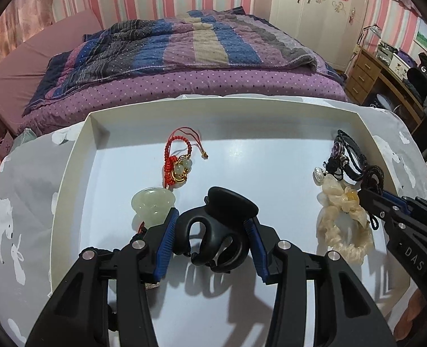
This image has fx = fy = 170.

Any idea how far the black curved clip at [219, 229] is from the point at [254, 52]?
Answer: 0.955 metres
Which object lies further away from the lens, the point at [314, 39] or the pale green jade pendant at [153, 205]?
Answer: The point at [314, 39]
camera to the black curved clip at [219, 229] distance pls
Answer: 0.095 metres
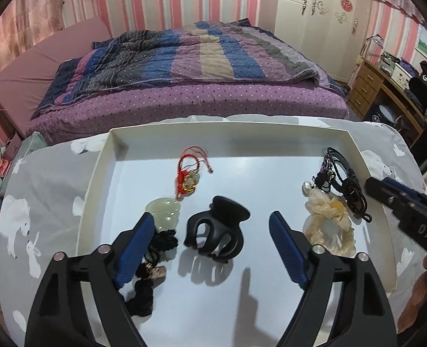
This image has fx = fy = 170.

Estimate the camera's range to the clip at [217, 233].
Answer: 0.125 metres
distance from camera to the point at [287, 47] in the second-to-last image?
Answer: 0.822 metres
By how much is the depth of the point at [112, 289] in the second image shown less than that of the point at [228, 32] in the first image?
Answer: 0.907 metres
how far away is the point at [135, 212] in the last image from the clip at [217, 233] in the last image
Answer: 0.091 metres
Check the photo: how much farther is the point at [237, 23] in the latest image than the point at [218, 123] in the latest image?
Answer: 1.561 metres
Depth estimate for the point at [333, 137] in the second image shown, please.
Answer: 0.205 metres
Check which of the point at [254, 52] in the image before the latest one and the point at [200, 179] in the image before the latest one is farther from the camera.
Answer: The point at [254, 52] in the image before the latest one
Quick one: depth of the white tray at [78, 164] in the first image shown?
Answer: 0.126 metres
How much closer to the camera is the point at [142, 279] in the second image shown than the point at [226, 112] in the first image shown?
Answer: 0.045 metres
